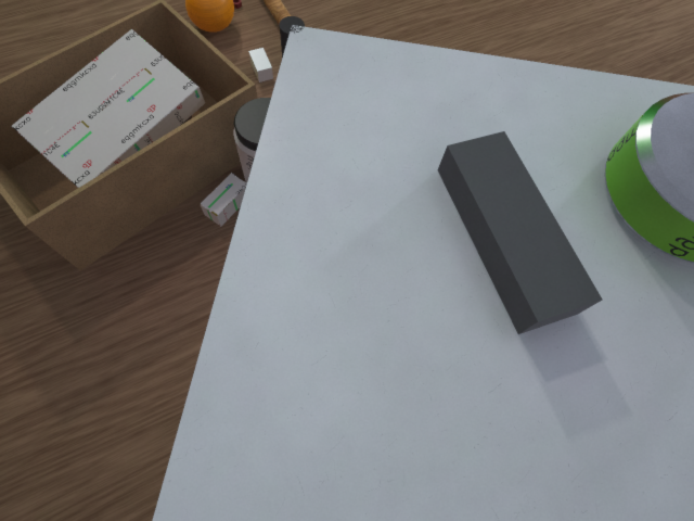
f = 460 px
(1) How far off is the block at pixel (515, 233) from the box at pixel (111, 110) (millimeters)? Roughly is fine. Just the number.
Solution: 516
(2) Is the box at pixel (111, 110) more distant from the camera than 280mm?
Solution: Yes.
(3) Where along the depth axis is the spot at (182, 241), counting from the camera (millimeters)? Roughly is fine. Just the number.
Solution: 605
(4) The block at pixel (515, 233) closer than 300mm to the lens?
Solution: Yes.
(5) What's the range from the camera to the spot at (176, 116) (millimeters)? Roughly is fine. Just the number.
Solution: 563
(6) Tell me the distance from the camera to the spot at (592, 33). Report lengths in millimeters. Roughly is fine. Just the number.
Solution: 813
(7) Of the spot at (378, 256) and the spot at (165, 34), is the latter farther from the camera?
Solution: Yes.
